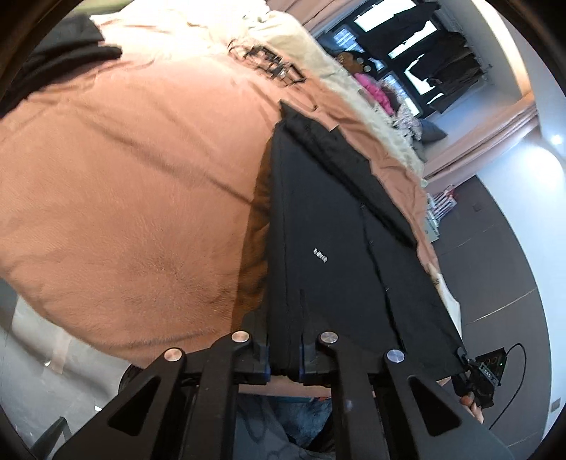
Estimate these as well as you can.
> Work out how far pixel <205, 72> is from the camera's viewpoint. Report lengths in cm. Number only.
32.3
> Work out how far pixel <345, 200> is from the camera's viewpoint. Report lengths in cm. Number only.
38.8
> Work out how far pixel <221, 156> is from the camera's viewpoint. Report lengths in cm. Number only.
23.1
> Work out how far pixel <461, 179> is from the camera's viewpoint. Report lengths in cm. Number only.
153.1
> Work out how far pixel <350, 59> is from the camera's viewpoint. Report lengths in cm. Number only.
137.5
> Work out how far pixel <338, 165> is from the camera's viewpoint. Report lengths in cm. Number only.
42.9
